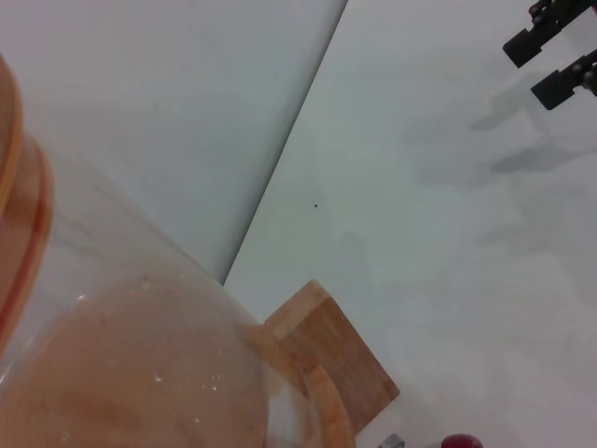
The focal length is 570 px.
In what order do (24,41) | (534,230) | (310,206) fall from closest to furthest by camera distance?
1. (24,41)
2. (534,230)
3. (310,206)

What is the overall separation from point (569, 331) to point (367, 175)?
19.1 cm

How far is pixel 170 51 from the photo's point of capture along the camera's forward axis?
41.8cm

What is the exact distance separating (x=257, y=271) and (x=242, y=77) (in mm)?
169

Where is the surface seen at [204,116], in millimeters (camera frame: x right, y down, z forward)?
(-70, -88, 452)

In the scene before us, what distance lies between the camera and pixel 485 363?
0.35 meters

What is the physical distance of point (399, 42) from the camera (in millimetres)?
532

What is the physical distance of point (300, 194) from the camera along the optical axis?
0.48 metres

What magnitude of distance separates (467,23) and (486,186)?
0.18m

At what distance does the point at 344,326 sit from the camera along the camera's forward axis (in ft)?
0.91

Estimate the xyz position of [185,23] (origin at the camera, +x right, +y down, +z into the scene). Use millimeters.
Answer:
(-80, -152, 428)

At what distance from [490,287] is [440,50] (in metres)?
0.23

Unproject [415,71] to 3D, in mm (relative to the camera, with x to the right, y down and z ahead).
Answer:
(109, -137, 504)

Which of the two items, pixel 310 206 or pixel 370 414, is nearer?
pixel 370 414

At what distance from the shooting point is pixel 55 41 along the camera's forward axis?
34.2 centimetres

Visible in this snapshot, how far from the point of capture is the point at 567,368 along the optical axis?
0.33 metres

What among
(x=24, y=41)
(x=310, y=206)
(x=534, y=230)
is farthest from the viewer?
(x=310, y=206)

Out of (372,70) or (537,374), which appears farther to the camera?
(372,70)

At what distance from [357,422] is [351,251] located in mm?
130

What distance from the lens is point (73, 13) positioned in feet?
1.15

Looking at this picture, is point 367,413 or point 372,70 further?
point 372,70

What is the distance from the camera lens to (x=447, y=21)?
0.52 m

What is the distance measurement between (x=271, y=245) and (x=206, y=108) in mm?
122
